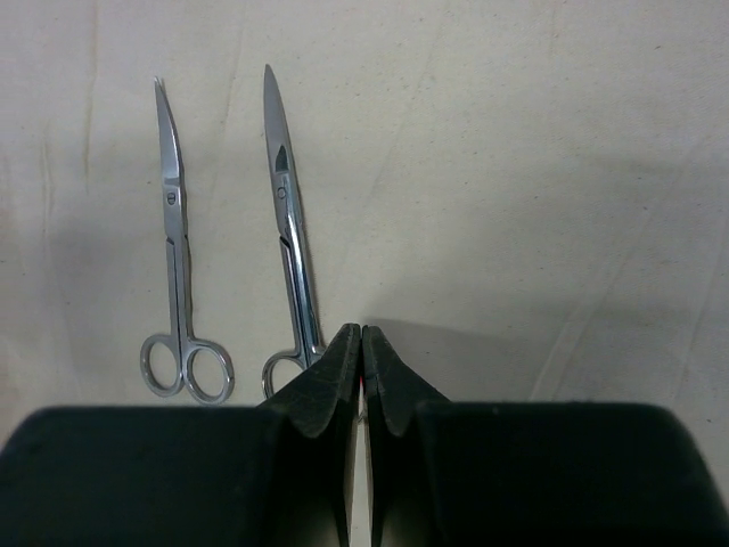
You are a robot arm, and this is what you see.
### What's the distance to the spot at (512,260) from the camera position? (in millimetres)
141 millimetres

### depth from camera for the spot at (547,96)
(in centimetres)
13.3 centimetres

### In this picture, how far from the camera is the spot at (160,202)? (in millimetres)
194 millimetres

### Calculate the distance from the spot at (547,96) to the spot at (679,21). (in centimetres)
3.6 centimetres

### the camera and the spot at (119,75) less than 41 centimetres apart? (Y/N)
Y

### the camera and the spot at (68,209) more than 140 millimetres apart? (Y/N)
Y

